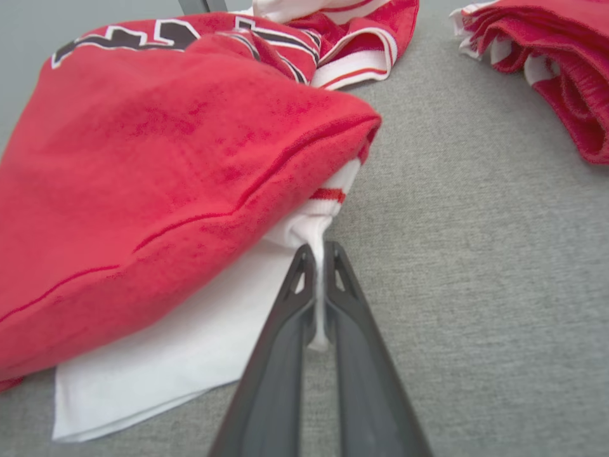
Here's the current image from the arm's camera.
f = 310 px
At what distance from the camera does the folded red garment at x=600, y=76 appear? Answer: About 127 mm.
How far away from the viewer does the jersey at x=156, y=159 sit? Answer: Roughly 110 mm.
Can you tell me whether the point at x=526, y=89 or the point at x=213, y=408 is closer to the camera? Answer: The closer one is the point at x=213, y=408.
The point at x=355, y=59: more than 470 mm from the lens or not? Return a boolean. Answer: False
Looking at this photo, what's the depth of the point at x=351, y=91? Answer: I'd say 206 mm.
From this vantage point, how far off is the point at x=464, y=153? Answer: Looks like 161 mm.
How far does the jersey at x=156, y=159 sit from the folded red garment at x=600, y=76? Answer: Best guess: 185 mm.
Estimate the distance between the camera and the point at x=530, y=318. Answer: About 113 mm.
